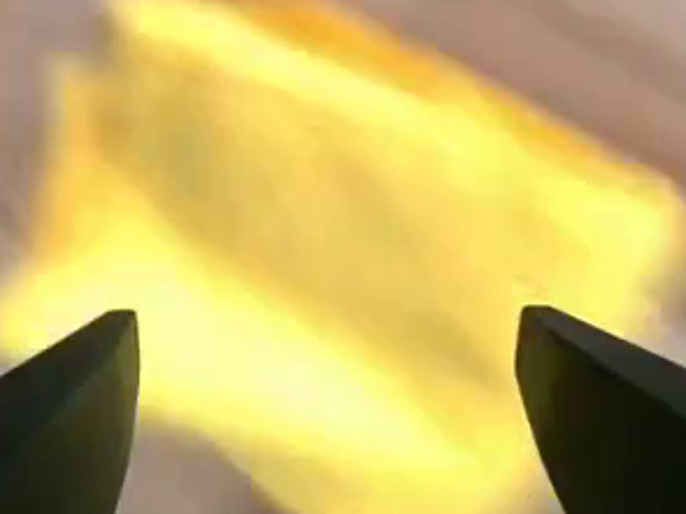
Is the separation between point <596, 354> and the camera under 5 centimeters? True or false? false
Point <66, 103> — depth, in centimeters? 24.5 centimeters
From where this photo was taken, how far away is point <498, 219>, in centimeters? 20.0 centimeters
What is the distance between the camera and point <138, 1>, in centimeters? 23.5 centimeters
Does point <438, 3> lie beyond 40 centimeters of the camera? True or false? false
